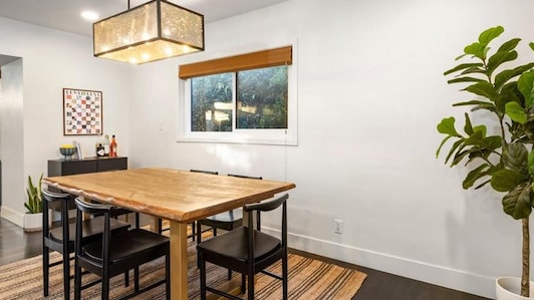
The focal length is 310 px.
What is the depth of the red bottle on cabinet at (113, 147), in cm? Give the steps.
Endpoints: (113, 134), (113, 157)
Actual span ≈ 33.0 cm
Span in pixels = 157 - 134 = 23 px
Distance from the camera = focal length * actual span / span in pixels = 310 * 33.0 / 23 = 444.8 cm
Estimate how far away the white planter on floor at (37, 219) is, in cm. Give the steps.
Endpoints: (22, 223), (52, 219)
Actual span ≈ 35.5 cm
Span in pixels = sqrt((52 - 22)^2 + (223 - 219)^2) = 30 px
Distance from the camera = focal length * actual span / span in pixels = 310 * 35.5 / 30 = 366.8 cm
